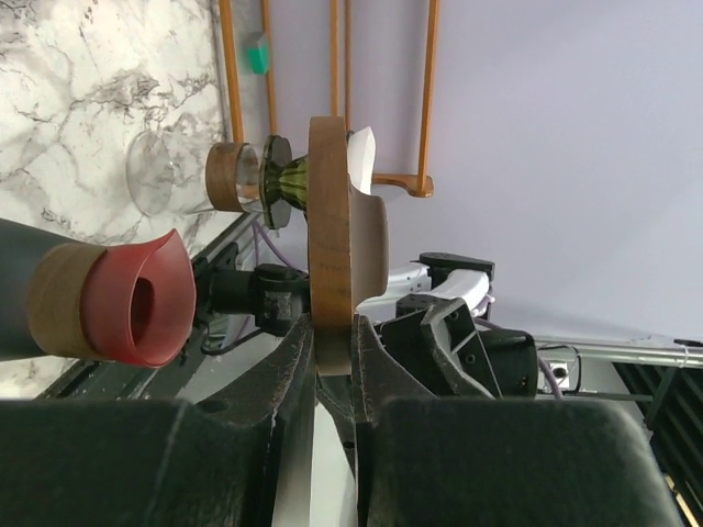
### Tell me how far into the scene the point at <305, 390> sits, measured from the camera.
10.5 cm.

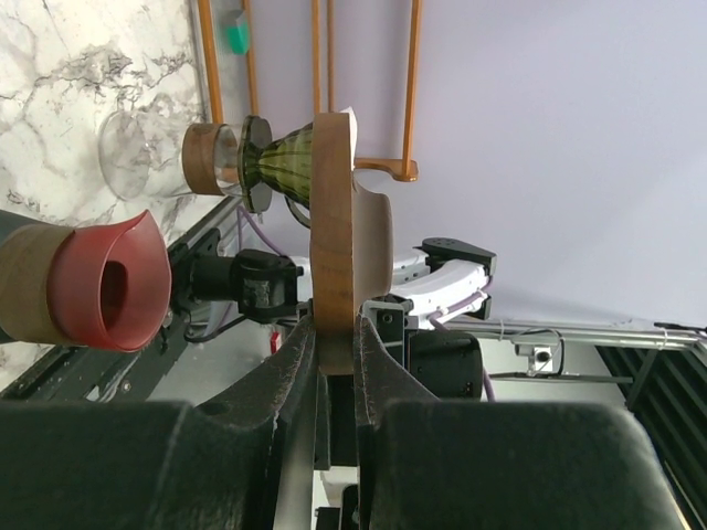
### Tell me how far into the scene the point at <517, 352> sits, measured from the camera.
93.4 cm.

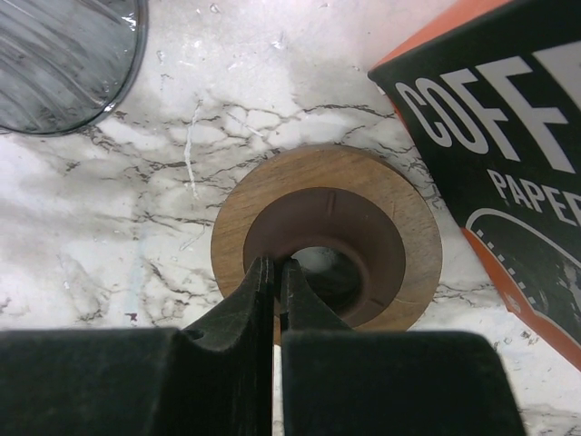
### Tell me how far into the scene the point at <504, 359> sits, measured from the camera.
18.8 cm.

